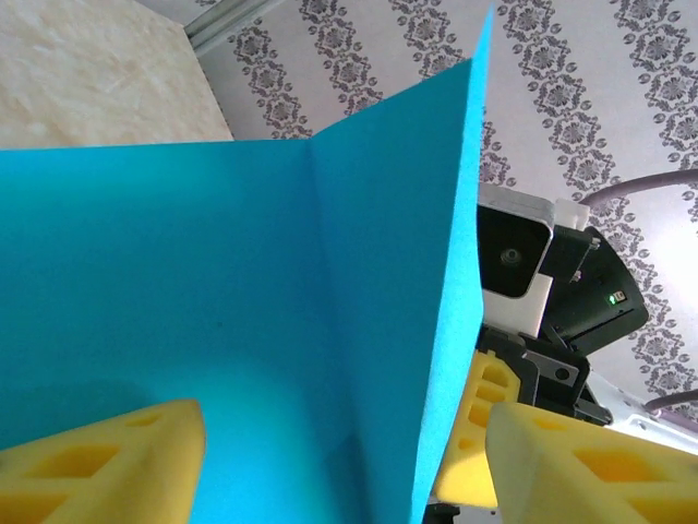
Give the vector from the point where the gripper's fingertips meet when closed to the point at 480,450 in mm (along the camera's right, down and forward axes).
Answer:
(46, 28, 50)

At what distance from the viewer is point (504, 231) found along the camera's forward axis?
187 millimetres

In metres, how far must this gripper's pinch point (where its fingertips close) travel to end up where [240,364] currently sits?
0.031

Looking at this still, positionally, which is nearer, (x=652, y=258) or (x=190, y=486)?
(x=190, y=486)

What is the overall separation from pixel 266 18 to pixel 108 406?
0.768 metres

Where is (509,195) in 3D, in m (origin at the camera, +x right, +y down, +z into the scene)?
(0.076, -0.031, 0.193)

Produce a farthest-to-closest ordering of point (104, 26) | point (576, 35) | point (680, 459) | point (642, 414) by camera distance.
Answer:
point (576, 35) → point (104, 26) → point (642, 414) → point (680, 459)

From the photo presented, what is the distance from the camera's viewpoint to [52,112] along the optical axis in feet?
1.218

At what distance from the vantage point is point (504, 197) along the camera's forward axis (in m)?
0.192

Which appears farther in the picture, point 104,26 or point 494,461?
point 104,26

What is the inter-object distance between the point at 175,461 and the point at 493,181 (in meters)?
0.655

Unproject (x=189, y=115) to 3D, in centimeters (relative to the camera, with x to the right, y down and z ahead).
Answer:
(-21.0, -20.7, 58.8)

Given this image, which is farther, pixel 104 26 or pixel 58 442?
pixel 104 26

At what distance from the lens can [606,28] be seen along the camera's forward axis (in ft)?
1.924

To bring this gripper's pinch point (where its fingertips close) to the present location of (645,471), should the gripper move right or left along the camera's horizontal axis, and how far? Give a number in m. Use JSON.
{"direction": "right", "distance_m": 0.048}

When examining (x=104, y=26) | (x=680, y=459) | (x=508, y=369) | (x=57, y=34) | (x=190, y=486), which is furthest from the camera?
(x=104, y=26)

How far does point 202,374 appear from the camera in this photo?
0.335 feet

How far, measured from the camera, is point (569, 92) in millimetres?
612

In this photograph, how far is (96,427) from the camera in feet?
0.253

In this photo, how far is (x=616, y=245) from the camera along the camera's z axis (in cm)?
62.1

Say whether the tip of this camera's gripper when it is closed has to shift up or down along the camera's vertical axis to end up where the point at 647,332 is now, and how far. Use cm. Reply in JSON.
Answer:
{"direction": "down", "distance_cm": 6.4}

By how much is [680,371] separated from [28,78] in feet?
2.851

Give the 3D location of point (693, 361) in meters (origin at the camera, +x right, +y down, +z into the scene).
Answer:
(0.512, 0.140, 0.619)

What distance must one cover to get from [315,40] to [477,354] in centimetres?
66.4

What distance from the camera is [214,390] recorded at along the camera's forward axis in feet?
0.335

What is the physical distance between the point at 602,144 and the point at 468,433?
0.615 metres

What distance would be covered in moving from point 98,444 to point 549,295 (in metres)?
0.249
